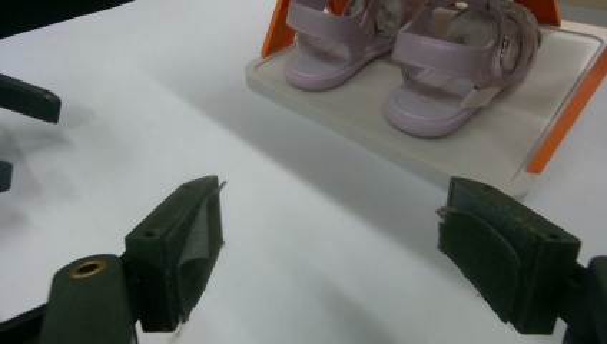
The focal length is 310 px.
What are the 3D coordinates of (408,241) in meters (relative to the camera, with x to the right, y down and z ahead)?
(0.057, 0.037, 0.166)

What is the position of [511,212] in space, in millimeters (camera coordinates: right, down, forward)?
(50, 9, 73)

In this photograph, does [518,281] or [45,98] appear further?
[45,98]

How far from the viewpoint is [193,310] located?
0.150m

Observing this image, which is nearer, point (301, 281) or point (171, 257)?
point (171, 257)

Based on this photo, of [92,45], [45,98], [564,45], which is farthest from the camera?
[92,45]

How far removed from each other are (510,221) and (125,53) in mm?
393

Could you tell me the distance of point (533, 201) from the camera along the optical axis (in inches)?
6.99

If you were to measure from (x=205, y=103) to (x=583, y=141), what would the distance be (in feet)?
0.928

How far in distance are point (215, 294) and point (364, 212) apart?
0.091 m

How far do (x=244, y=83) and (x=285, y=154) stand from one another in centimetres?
10.6

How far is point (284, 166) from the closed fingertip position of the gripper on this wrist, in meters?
0.101

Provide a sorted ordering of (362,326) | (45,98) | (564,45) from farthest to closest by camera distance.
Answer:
(564,45)
(45,98)
(362,326)

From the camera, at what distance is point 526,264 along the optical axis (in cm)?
6.8

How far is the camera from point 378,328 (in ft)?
0.451

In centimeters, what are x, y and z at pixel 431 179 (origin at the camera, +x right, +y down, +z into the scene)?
(8.0, 0.4, 19.1)

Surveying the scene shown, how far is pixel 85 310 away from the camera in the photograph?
0.052 metres

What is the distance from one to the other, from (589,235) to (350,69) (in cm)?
18.7

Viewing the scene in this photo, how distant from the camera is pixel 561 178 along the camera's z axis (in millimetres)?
188

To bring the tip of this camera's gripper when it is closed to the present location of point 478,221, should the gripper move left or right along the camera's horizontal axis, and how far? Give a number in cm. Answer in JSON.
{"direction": "right", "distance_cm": 3.7}

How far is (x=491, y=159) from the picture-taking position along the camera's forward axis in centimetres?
19.1

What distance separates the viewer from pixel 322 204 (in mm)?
187

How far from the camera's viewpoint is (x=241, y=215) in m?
0.186

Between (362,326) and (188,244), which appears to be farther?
(362,326)

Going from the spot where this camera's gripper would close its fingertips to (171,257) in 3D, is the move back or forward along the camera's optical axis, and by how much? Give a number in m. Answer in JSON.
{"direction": "back", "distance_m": 0.045}

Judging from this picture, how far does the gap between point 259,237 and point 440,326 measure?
9.8 centimetres

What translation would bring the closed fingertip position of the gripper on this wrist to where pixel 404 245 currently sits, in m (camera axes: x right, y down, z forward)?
(0.045, 0.030, 0.052)
